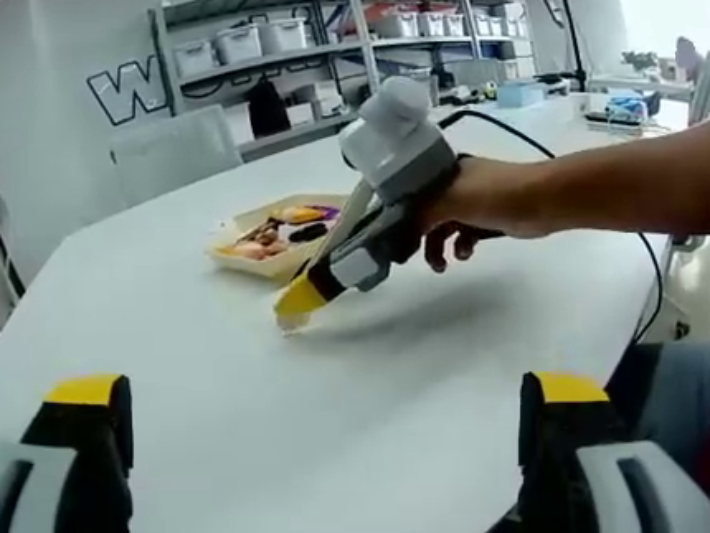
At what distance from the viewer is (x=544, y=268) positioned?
0.305m

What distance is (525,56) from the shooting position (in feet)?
12.123

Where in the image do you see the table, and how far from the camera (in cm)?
(283, 457), 19.3 cm

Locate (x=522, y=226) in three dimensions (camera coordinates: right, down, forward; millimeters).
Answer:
(118, -25, 224)

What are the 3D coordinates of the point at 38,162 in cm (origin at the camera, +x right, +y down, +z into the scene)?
(-225.7, -67.3, 164.1)

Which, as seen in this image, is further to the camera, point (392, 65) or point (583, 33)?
point (583, 33)

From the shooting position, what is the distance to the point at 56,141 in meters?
1.715

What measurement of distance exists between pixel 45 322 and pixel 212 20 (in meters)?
2.746

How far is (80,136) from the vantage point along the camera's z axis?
1847mm

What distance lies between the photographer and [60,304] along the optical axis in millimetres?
430

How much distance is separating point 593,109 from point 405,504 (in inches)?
40.85

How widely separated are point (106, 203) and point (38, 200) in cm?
57.5

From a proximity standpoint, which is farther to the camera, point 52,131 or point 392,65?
point 392,65

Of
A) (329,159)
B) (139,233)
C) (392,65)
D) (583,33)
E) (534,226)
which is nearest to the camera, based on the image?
(534,226)

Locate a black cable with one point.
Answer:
(657, 274)

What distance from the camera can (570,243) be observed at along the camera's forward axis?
1.075 ft

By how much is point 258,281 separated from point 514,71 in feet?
15.130

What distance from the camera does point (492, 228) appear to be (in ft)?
0.774

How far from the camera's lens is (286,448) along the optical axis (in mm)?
199
